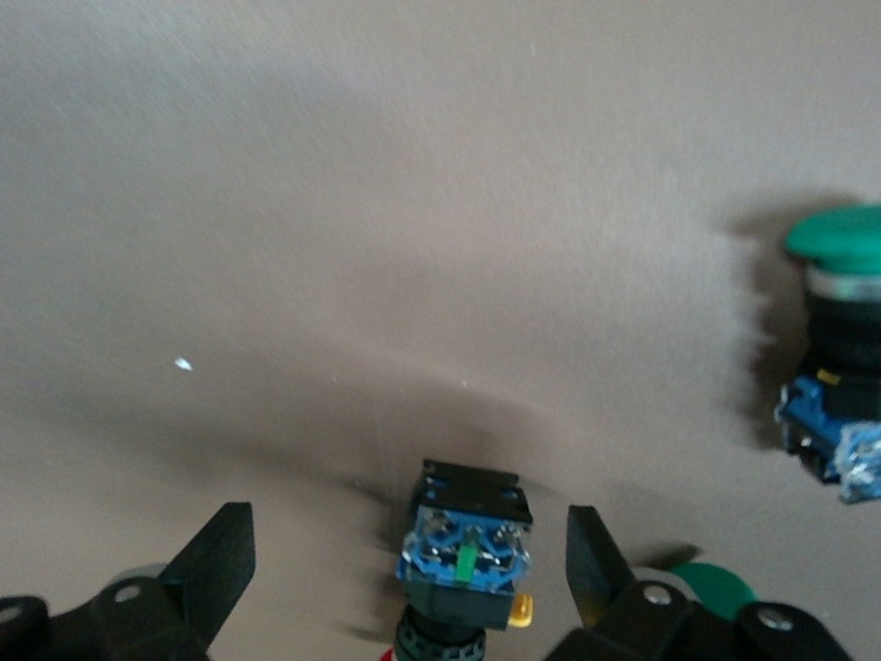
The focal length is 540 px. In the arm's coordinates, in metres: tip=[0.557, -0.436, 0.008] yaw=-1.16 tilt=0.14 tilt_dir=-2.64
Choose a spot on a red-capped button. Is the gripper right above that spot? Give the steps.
Red-capped button: pixel (465, 543)
Where the gripper would land: (411, 538)
Error right in the picture ≈ 0.017 m
Error up in the picture ≈ 0.008 m
Picture right, in the arm's axes = (cos(yaw), sin(yaw)) = (cos(-1.16), sin(-1.16)) = (0.399, -0.917)
Picture up, in the arm's axes = (-sin(yaw), cos(yaw)) = (0.917, 0.399)
Move = error right · picture right + error up · picture up = 0.017 · (0.399, -0.917) + 0.008 · (0.917, 0.399) = (0.014, -0.012) m
Target = tip + move = (0.557, -0.436) + (0.014, -0.012) = (0.571, -0.448) m
Length of the move = √(0.014² + (-0.012)²) = 0.018 m
Lined up (within 0.02 m)? 0.018 < 0.02, so yes
